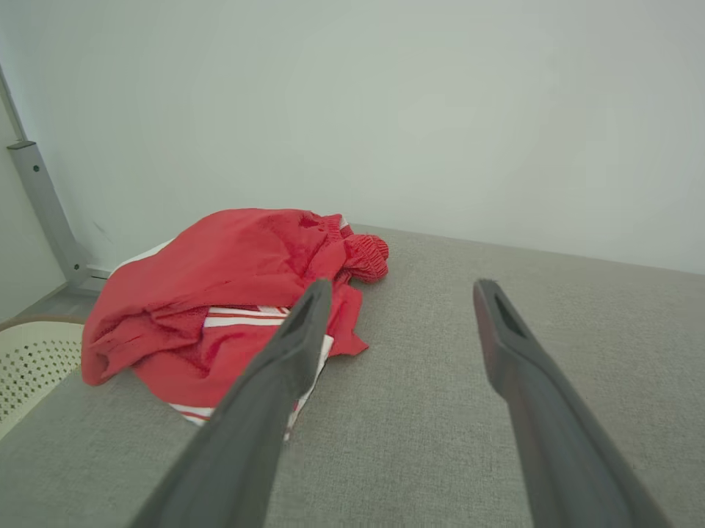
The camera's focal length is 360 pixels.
[request] Work out how much farther the slanting grey metal post at <45, 205> lies from the camera than the spot at <250, 310> does. Answer in a sentence.
[reply] I'd say 18.3 in.
[request] Distance from camera to the spot at <551, 111>: does it exceed 40 in? Answer yes or no.
[reply] No
[request] The spot at <604, 103>: more than 28 in from the lens or not? Answer yes or no.
[reply] No
